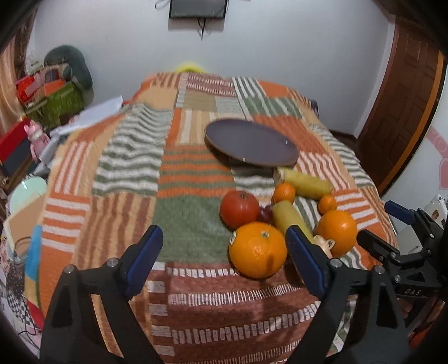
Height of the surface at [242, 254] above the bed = 3.2 cm
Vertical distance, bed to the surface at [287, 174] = 2.7 cm
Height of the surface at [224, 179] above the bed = 0.0 cm
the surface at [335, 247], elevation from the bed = 2.8 cm
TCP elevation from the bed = 7.2 cm
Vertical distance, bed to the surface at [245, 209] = 3.2 cm
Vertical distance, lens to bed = 18.8 cm
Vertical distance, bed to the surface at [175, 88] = 3.0 cm
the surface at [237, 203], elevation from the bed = 3.3 cm
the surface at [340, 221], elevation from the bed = 4.6 cm
